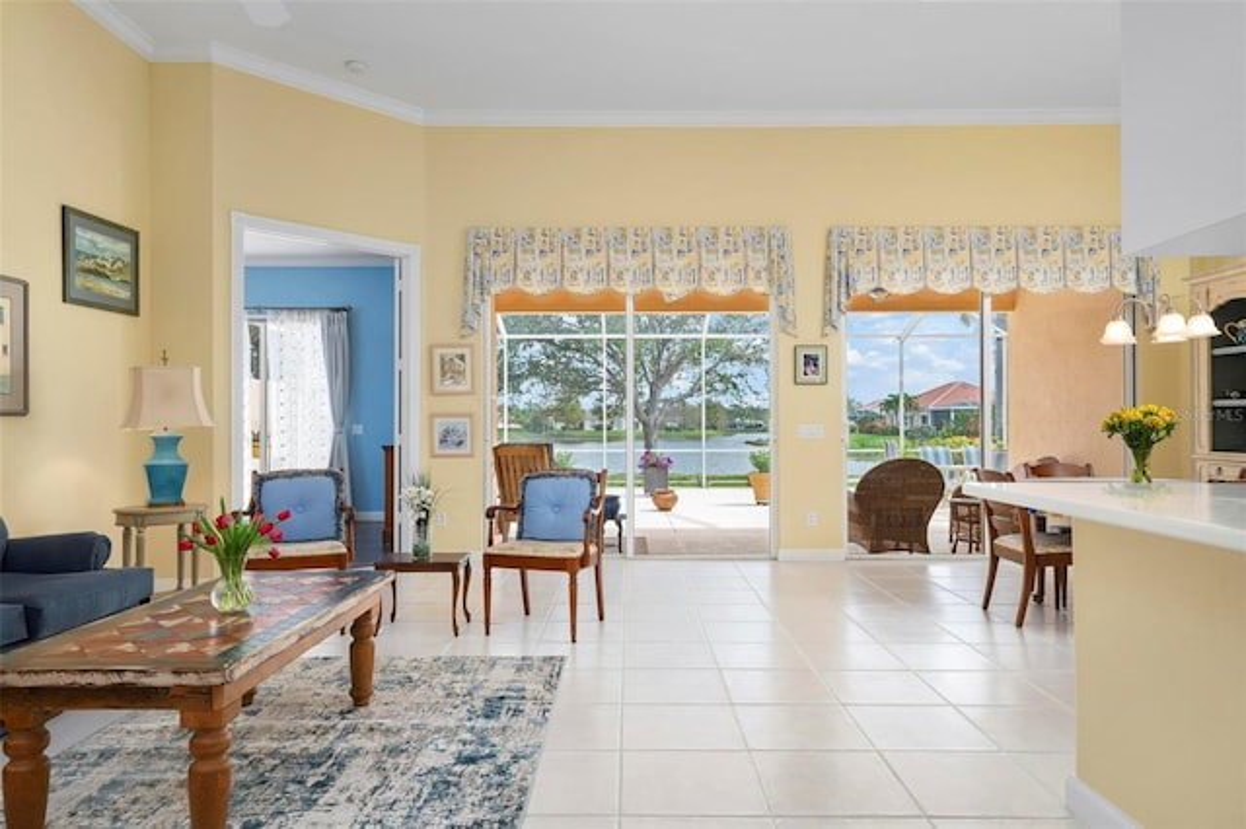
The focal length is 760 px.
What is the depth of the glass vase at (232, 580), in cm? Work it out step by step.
Edge pixels: (231, 557), (231, 613)
Physical size ≈ 20.1 cm
Size in pixels = 613 - 557 = 56 px
Distance = focal length · physical size / size in pixels = 760 · 20.1 / 56 = 272.8 cm
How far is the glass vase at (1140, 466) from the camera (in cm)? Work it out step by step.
Edge pixels: (1140, 444), (1140, 483)
Physical size ≈ 15.7 cm
Size in pixels = 483 - 444 = 39 px
Distance = focal length · physical size / size in pixels = 760 · 15.7 / 39 = 305.9 cm
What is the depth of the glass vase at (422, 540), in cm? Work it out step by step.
Edge pixels: (421, 516), (421, 559)
Physical size ≈ 25.8 cm
Size in pixels = 559 - 516 = 43 px
Distance = focal length · physical size / size in pixels = 760 · 25.8 / 43 = 456.0 cm
